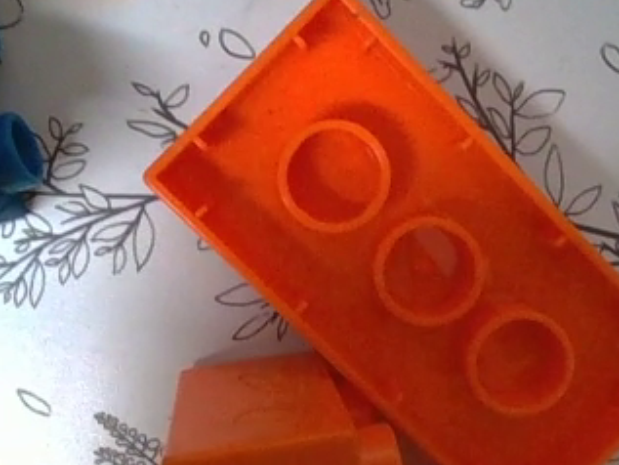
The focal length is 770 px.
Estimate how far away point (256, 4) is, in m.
0.099
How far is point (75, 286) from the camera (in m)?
0.102
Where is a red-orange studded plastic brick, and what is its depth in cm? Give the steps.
Pixel: (336, 176)
Edge pixels: (240, 78), (613, 451)
Apparent size = √((613 − 240)² + (451 − 78)²) = 528 px
True size ≈ 6.2 cm
Distance = focal length × true size ÷ apparent size = 770 × 6.2 ÷ 528 = 9.0 cm
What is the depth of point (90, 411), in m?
0.104
